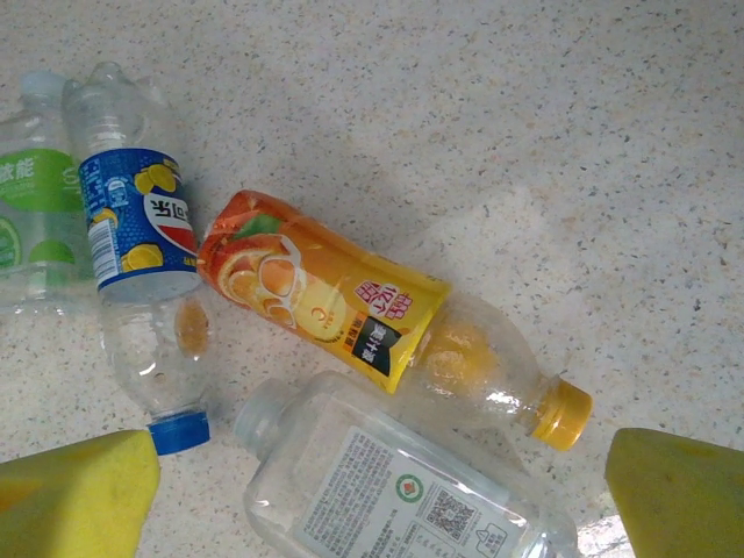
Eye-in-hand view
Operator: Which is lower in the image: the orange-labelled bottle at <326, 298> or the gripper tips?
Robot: In the image, the gripper tips appear lower than the orange-labelled bottle at <326, 298>.
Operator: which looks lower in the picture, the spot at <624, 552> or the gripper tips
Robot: In the picture, the spot at <624, 552> appears lower than the gripper tips.
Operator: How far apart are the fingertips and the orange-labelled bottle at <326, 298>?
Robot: My estimate: 12.8cm.
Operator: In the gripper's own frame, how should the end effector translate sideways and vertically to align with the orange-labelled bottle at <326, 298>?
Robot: Shift 2.5cm to the left and 2.9cm down.
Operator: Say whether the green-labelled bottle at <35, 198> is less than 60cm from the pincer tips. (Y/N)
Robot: Y
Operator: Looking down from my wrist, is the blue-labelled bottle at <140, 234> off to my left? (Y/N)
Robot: Y
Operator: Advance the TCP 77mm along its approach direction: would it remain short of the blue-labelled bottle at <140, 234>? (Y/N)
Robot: Y
